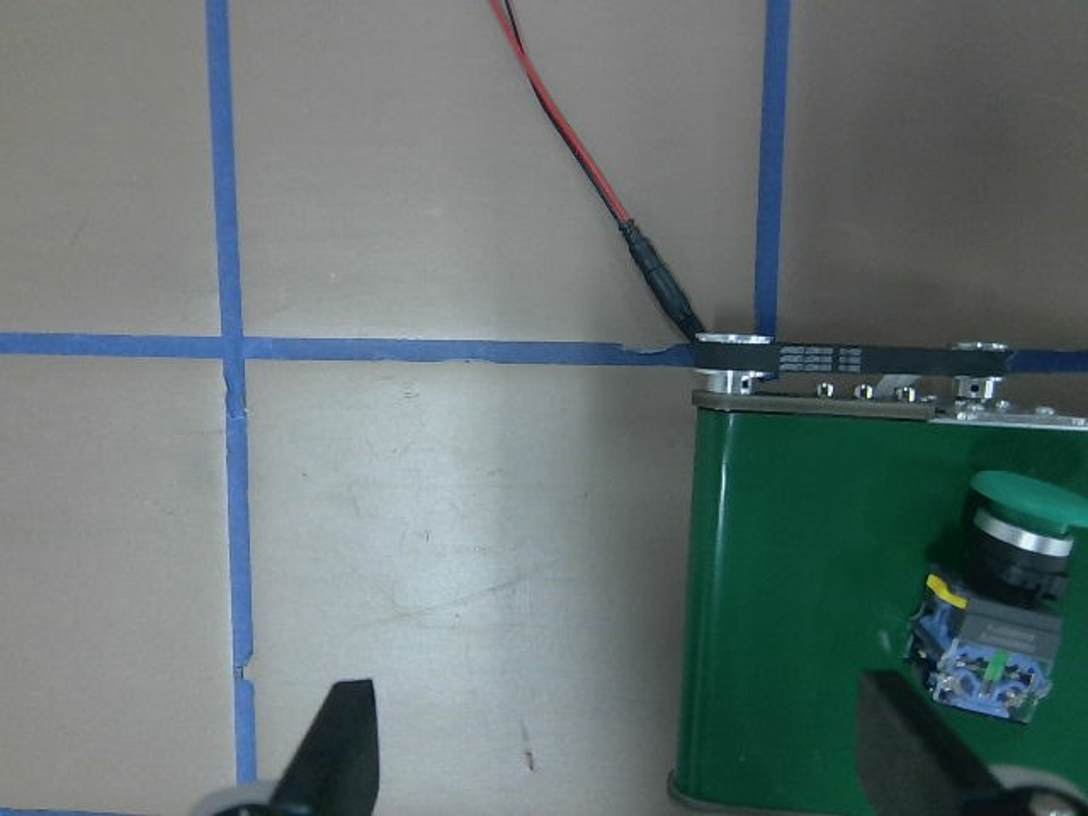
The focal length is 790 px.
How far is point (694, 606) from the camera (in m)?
0.293
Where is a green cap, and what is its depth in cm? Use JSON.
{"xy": [1044, 509], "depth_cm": 27.5}
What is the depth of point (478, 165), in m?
0.344
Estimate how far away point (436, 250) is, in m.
0.349
